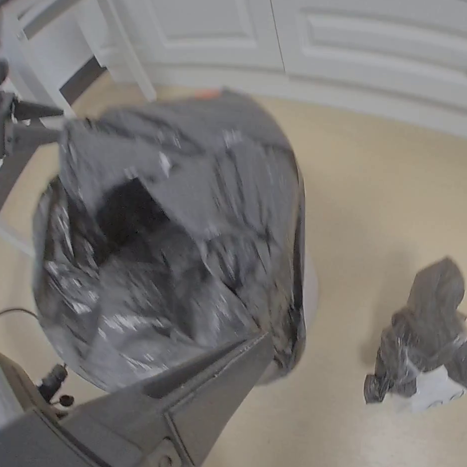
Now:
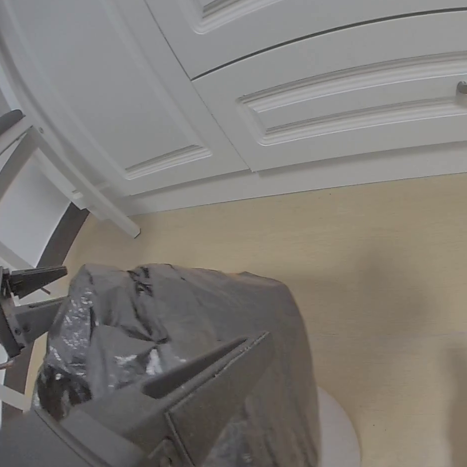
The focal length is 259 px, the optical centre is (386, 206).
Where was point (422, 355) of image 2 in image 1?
[376, 248]
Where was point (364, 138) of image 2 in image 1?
[387, 76]
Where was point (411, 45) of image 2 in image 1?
[450, 19]
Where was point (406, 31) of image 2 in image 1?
[450, 8]
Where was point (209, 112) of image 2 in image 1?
[271, 10]
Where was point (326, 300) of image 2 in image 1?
[314, 188]
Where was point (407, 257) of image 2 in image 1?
[388, 177]
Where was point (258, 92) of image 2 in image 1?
[320, 10]
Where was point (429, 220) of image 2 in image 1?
[414, 158]
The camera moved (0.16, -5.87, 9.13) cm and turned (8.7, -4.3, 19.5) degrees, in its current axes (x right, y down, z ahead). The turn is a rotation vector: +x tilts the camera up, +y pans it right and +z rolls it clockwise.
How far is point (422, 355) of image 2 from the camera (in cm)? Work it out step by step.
In image 1: (376, 248)
Lens distortion: too large to triangulate
Estimated depth: about 27.7 cm
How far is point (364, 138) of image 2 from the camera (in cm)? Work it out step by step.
In image 1: (387, 76)
Lens distortion: too large to triangulate
Estimated depth: about 36.9 cm
